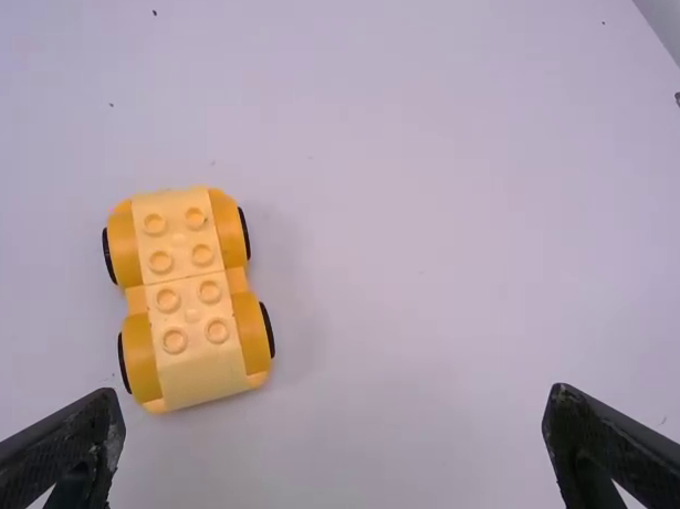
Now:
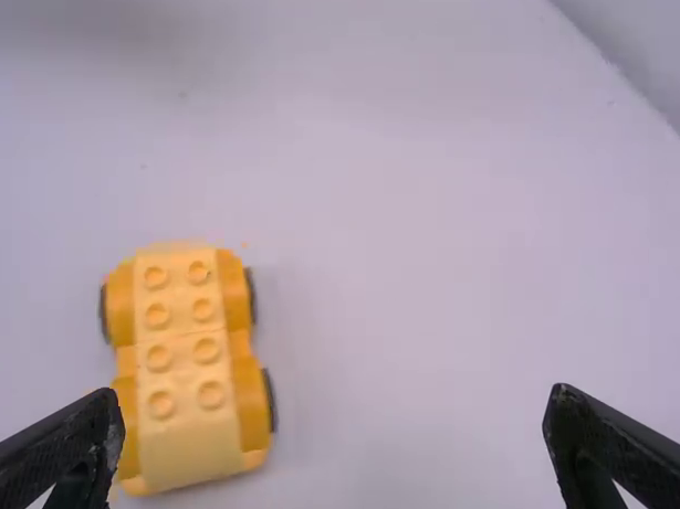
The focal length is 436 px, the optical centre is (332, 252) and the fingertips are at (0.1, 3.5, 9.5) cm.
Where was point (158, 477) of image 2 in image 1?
[176, 399]
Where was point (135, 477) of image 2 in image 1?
[156, 399]
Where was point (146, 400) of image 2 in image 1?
[160, 337]
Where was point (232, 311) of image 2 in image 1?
[228, 251]
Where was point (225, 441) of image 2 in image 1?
[231, 368]
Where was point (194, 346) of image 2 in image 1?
[197, 288]
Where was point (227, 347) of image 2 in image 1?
[227, 286]
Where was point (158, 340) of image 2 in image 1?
[164, 284]
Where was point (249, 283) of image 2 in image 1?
[242, 223]
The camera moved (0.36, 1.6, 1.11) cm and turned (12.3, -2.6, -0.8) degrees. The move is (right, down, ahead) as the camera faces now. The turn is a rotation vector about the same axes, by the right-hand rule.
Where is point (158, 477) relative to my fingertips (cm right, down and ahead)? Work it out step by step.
Same point in image 1: (176, 399)
Lens distortion: small
Without the rotation = (176, 399) rotated by (-12.3, 2.6, 0.8) degrees = (180, 507)
Shift in y = 507 - 477 = 30 px
Pixels from centre = 507 - 252 = 255 px
Depth = (focal length * move down - pixels from centre * move ahead) / shift = (436 * 1.6 - 255 * 1.11) / 30 = (697.6 - 283.05) / 30 = 414.55 / 30 = 13.8 cm
Right of the camera = (x - centre x) * depth / focal length = (158 - 332) * 13.8 / 436 = -5.5 cm
Down from the camera = (y - centre y) * depth / focal length = (477 - 252) * 13.8 / 436 = 7.1 cm
From the fingertips = (right, down, depth) - fingertips = (-5.5, 7.1, 13.8) - (0.1, 3.5, 9.5) = (-5.6, 3.6, 4.3) cm
If I closed now, would that point be between the fingertips? no
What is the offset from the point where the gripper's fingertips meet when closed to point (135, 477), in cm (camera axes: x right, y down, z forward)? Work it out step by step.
Same point in image 1: (156, 399)
Lens distortion: small
Without the rotation = (156, 399) rotated by (-12.3, 2.6, 0.8) degrees = (159, 507)
Shift in y = 507 - 477 = 30 px
Pixels from centre = 507 - 252 = 255 px
Depth = (focal length * move down - pixels from centre * move ahead) / shift = (436 * 1.6 - 255 * 1.11) / 30 = (697.6 - 283.05) / 30 = 414.55 / 30 = 13.8 cm
Right of the camera = (x - centre x) * depth / focal length = (135 - 332) * 13.8 / 436 = -6.2 cm
Down from the camera = (y - centre y) * depth / focal length = (477 - 252) * 13.8 / 436 = 7.1 cm
From the fingertips = (right, down, depth) - fingertips = (-6.2, 7.1, 13.8) - (0.1, 3.5, 9.5) = (-6.3, 3.6, 4.3) cm
If I closed now, would that point be between the fingertips? no
